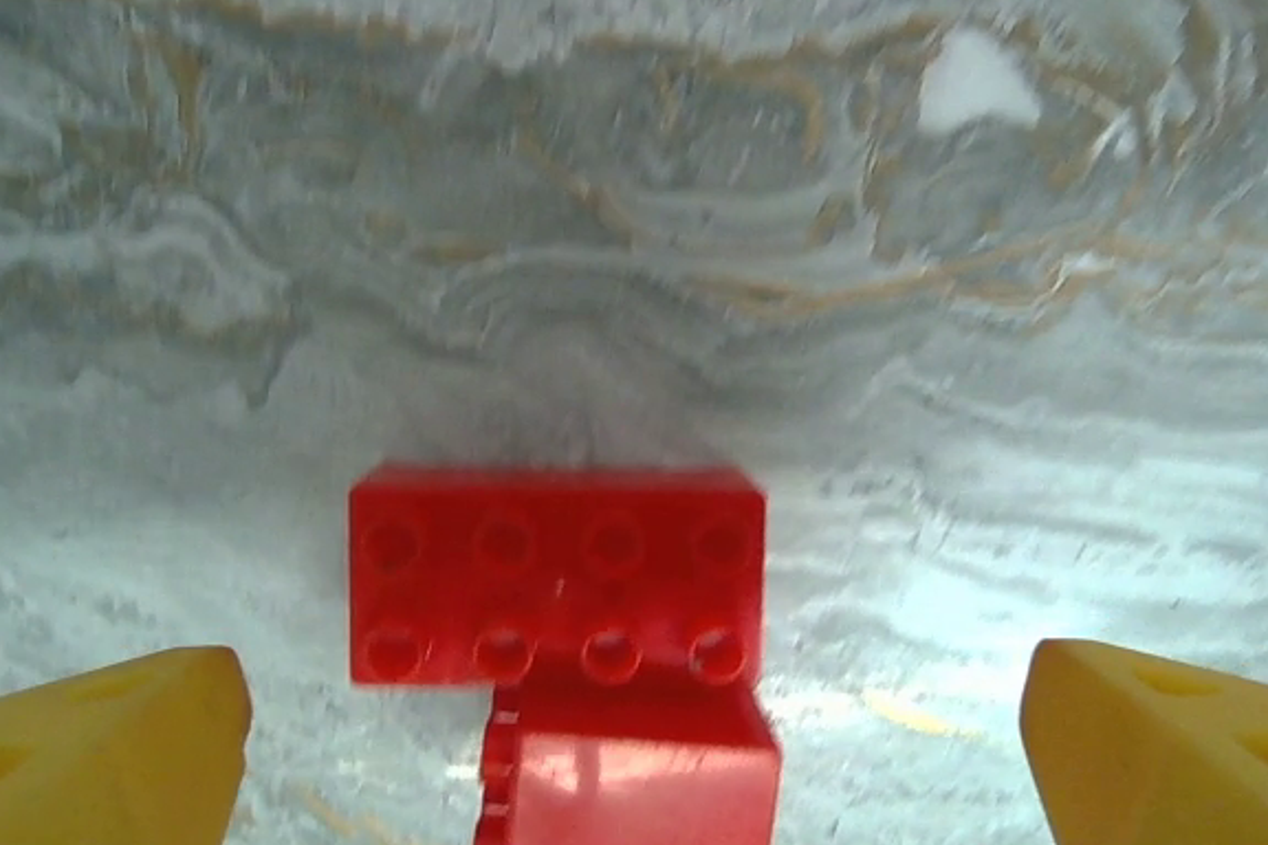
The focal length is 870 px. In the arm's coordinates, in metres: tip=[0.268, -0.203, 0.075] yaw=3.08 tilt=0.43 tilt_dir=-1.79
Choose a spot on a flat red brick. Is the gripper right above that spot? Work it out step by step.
Flat red brick: at (553, 573)
Spot straight below the gripper: (612, 599)
Error right in the image: about -0.008 m
Error up in the image: about 0.003 m
Image right, in the arm's axes = (cos(yaw), sin(yaw)) = (cos(3.08), sin(3.08)) = (-0.998, 0.062)
Image up, in the arm's axes = (-sin(yaw), cos(yaw)) = (-0.062, -0.998)
Move = error right * image right + error up * image up = -0.008 * (-0.998, 0.062) + 0.003 * (-0.062, -0.998) = (0.008, -0.003) m
Goal = tip + move = (0.268, -0.203) + (0.008, -0.003) = (0.276, -0.206) m
Length of the move = sqrt(0.008^2 + (-0.003)^2) = 0.009 m
Lined up (within 0.02 m)? 0.009 < 0.02, so yes
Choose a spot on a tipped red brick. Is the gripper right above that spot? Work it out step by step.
Tipped red brick: at (630, 797)
Spot straight below the gripper: (612, 599)
Error right in the image: about 0.003 m
Error up in the image: about -0.026 m
Image right, in the arm's axes = (cos(yaw), sin(yaw)) = (cos(3.08), sin(3.08)) = (-0.998, 0.062)
Image up, in the arm's axes = (-sin(yaw), cos(yaw)) = (-0.062, -0.998)
Move = error right * image right + error up * image up = 0.003 * (-0.998, 0.062) + (-0.026) * (-0.062, -0.998) = (-0.001, 0.026) m
Goal = tip + move = (0.268, -0.203) + (-0.001, 0.026) = (0.267, -0.177) m
Length of the move = sqrt((-0.001)^2 + 0.026^2) = 0.026 m
Lined up (within 0.02 m)? 0.026 >= 0.02, so no
